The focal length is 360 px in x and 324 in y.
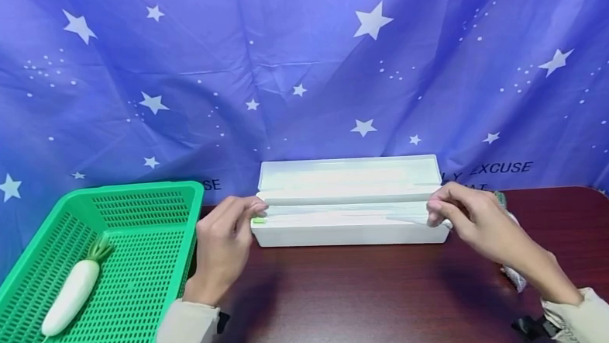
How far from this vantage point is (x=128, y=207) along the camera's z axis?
705 millimetres

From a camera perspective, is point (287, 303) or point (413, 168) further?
point (413, 168)

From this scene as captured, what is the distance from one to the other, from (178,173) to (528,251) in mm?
593

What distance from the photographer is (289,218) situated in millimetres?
620

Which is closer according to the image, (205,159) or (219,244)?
(219,244)

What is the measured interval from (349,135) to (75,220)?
535 mm

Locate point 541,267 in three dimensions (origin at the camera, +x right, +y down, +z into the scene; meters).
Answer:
(0.249, 0.112, 0.363)

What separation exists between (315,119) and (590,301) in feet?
1.471

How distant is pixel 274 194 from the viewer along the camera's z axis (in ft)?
2.165

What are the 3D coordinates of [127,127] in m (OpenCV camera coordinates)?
(-0.295, -0.080, 0.620)

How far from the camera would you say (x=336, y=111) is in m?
0.603

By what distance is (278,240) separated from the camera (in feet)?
2.088

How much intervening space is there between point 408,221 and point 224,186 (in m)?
0.380

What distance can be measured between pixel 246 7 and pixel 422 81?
0.934 feet

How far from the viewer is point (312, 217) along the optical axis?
616 mm

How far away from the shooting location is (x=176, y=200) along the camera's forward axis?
2.289ft

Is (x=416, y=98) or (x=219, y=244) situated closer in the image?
(x=219, y=244)

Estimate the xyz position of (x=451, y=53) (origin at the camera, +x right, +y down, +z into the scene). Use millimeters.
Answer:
(224, -198, 553)

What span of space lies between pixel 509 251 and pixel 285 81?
0.388 meters

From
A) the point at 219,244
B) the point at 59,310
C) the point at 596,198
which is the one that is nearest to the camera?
the point at 219,244

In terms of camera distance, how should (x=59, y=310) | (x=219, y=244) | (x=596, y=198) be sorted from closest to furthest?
(x=219, y=244)
(x=59, y=310)
(x=596, y=198)

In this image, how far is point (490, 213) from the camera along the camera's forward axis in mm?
395

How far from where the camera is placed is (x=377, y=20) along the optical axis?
0.467m
